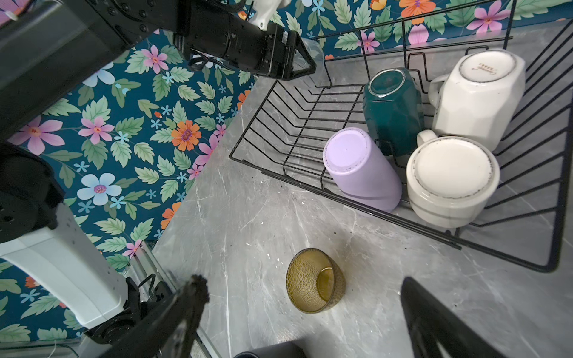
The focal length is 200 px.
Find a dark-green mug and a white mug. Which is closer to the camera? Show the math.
Dark-green mug: at (392, 108), depth ≈ 26.6 cm
White mug: at (480, 93), depth ≈ 21.2 cm
Comparison: 21.2 < 26.6
Answer: white mug
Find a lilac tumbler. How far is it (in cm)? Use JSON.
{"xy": [363, 173], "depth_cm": 22.6}
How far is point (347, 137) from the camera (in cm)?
24.2
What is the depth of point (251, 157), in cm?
58.2
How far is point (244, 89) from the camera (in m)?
0.851
